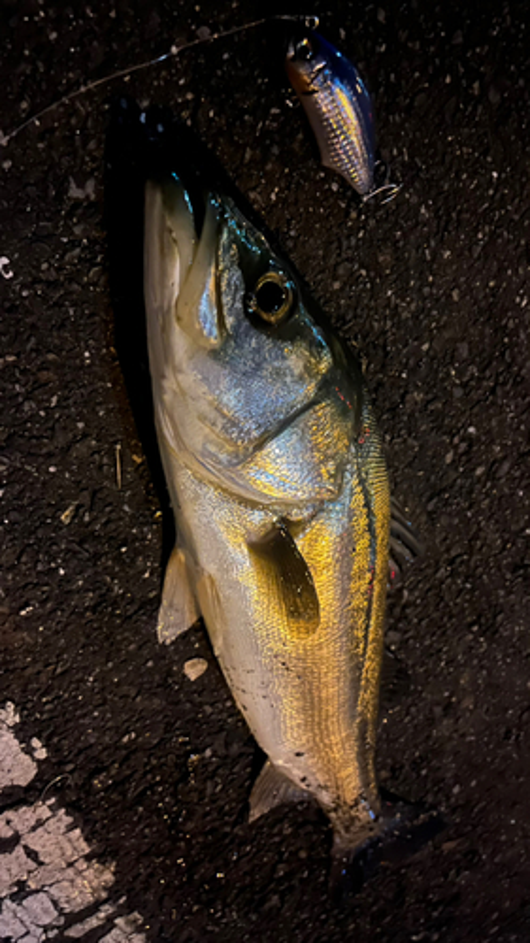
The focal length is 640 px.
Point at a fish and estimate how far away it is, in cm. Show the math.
Location: (268, 500)
Opposite edges: (183, 155), (347, 857)
Size in pixels = √((347 − 183)² + (857 − 155)²) = 721 px
Physical size ≈ 31.9 cm
Distance from the camera = focal length × physical size / size in pixels = 640 × 31.9 / 721 = 28.3 cm
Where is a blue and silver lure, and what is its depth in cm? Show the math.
Location: (336, 110)
Opposite edges: (304, 34), (374, 195)
Size in pixels = √((374 − 304)² + (195 − 34)²) = 176 px
Physical size ≈ 8.3 cm
Distance from the camera = focal length × physical size / size in pixels = 640 × 8.3 / 176 = 30.2 cm
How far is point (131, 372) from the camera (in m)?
0.313
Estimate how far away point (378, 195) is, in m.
0.332
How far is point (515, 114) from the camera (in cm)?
34.4
